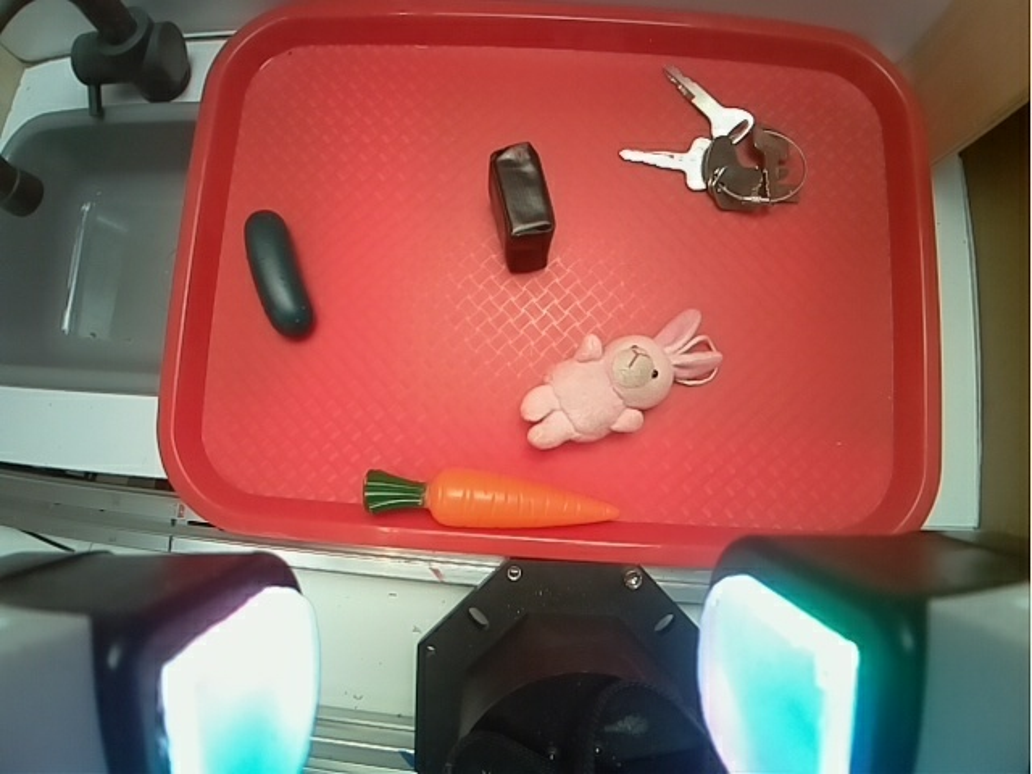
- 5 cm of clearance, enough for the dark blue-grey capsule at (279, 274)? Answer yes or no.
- yes
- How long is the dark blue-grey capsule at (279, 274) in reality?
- 7.1 cm
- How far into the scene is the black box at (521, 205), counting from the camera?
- 25.1 cm
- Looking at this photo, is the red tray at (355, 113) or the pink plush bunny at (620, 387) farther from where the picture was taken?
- the red tray
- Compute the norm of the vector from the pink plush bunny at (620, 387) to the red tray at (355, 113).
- 21.7 cm
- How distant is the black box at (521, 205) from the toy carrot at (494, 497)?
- 13.9 cm
